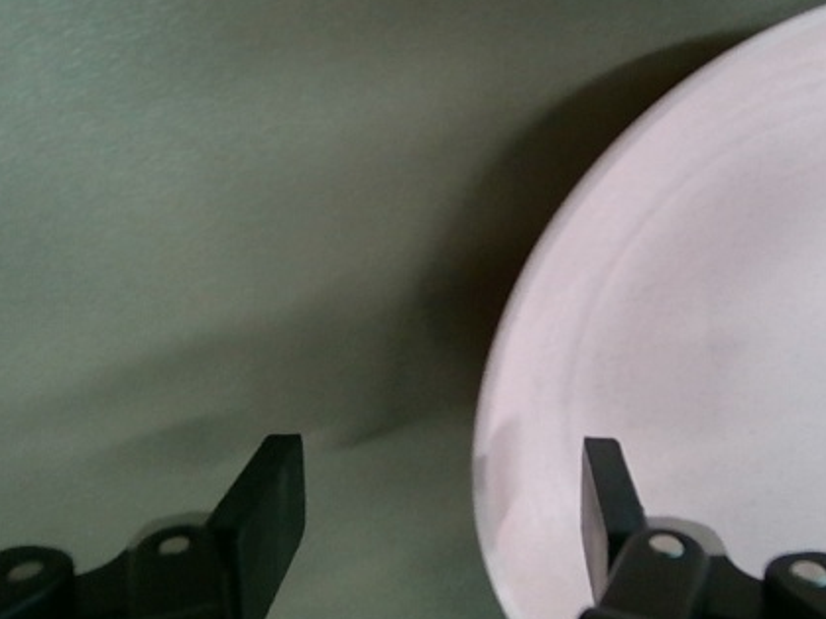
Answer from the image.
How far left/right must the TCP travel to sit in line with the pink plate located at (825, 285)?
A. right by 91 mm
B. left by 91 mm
A.

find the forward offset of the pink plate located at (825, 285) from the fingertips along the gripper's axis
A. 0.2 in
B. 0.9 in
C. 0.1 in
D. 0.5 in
B.

